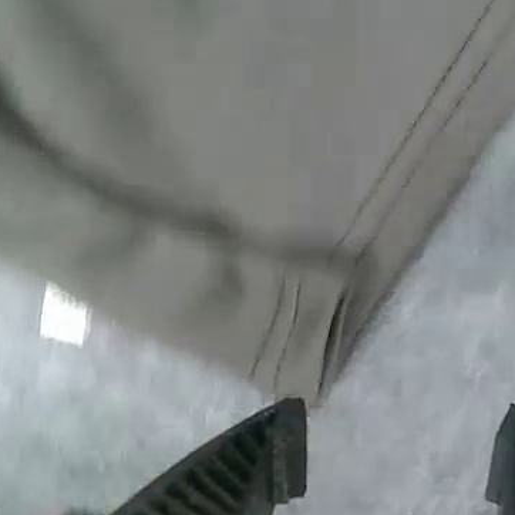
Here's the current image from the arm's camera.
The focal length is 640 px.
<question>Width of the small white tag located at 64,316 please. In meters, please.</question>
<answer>I'd estimate 0.015 meters.</answer>
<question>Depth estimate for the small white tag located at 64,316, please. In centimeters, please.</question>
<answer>I'd say 19.6 centimeters.</answer>
